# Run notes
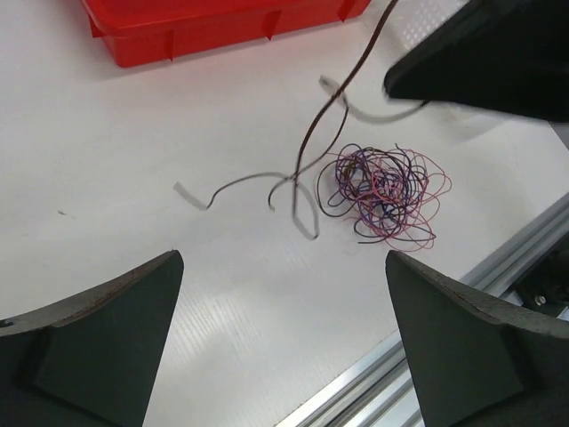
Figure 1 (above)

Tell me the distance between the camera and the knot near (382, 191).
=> Roughly 44.0cm from the viewpoint.
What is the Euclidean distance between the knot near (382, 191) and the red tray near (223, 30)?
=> Approximately 28.0cm.
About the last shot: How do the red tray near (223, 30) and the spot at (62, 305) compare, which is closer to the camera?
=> I'd say the spot at (62, 305).
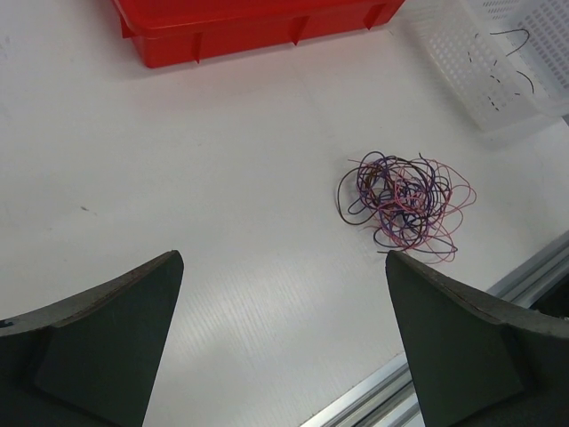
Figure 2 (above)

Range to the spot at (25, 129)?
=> It's 35.0cm away.
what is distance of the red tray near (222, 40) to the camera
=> 41.3cm.
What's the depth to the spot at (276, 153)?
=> Around 42.4cm.
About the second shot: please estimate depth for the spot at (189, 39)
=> 38.4cm, roughly.
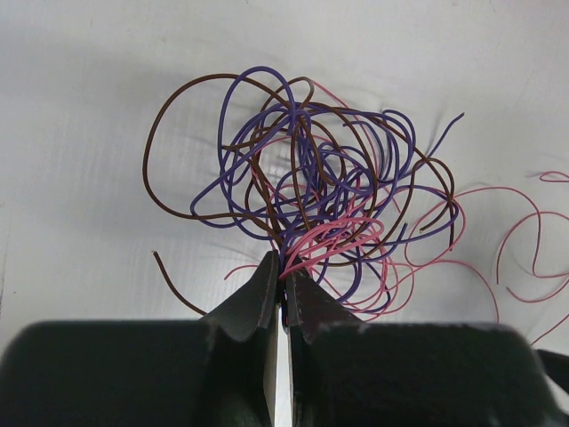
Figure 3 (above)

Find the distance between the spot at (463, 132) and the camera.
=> Approximately 23.3cm.
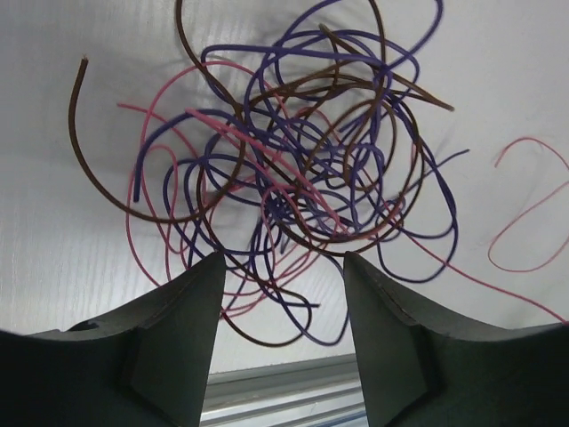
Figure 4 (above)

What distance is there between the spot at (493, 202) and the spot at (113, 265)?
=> approx 28.2cm
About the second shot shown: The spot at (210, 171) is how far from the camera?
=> It's 39.1cm away.
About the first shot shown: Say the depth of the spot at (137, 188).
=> Roughly 36.8cm.
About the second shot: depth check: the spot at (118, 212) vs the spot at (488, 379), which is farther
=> It would be the spot at (118, 212).
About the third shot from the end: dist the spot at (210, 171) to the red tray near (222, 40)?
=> About 16.3cm apart.
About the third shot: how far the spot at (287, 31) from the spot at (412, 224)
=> It's about 14.6cm.
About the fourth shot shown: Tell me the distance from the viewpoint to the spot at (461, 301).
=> 35.5cm, roughly.
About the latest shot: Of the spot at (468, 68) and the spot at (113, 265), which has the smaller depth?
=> The spot at (113, 265) is nearer.
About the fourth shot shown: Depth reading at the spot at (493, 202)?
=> The spot at (493, 202) sits about 28.5cm away.
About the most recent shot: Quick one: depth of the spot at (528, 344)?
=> That's 4.0cm.
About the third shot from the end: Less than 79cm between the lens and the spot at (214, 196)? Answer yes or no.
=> yes
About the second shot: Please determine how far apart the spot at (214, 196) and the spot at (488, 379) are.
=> Approximately 33.4cm.
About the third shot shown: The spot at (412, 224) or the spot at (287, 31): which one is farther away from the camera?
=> The spot at (412, 224), by depth.
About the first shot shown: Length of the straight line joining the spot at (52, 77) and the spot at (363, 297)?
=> Around 42.4cm, point to point.
